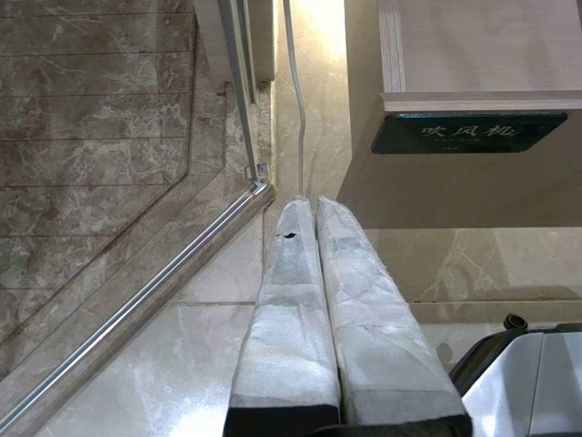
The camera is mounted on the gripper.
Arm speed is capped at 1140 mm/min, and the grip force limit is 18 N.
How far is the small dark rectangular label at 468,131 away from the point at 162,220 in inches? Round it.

It's about 19 inches.

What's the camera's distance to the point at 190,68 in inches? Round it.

Its depth is about 28 inches.

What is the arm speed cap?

1140 mm/min

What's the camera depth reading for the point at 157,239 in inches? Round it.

Estimated at 24 inches.

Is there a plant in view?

No, there isn't.

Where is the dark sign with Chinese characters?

It is on the front of the light wooden furniture.

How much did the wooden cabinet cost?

Can't tell from the photo.

